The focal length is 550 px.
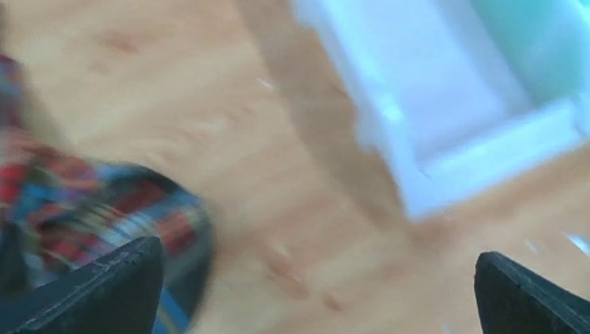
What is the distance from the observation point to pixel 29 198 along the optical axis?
27.5 cm

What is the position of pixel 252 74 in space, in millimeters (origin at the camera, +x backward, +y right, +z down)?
(-342, -26, -57)

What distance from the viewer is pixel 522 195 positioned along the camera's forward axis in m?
0.310

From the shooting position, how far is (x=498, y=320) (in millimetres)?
124

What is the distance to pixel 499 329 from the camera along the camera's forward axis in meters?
0.124

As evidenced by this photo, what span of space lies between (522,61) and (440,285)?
0.141 m

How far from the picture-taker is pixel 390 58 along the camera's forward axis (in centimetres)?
33.8

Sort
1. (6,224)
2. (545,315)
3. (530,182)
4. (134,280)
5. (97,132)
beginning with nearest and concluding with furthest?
(545,315)
(134,280)
(6,224)
(530,182)
(97,132)

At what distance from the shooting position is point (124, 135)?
33.3 cm

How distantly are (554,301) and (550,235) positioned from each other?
0.224 meters

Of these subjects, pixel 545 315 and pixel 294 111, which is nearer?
pixel 545 315

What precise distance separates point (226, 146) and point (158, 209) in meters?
0.059

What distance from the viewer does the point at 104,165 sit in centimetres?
30.1

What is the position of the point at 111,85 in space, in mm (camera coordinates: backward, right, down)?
(-344, -113, -50)

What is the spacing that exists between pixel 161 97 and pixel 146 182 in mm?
60

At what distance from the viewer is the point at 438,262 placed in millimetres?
301

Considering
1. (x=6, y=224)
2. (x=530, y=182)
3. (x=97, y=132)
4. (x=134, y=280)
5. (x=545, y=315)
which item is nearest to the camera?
(x=545, y=315)

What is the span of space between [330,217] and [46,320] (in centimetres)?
23.0

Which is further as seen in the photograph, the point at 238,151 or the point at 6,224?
the point at 238,151

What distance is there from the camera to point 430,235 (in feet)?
1.003

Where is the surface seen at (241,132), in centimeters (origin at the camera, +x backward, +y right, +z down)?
(-33.1, -3.2, -2.0)

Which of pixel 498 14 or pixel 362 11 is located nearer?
pixel 498 14

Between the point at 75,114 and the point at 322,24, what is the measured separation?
160 millimetres
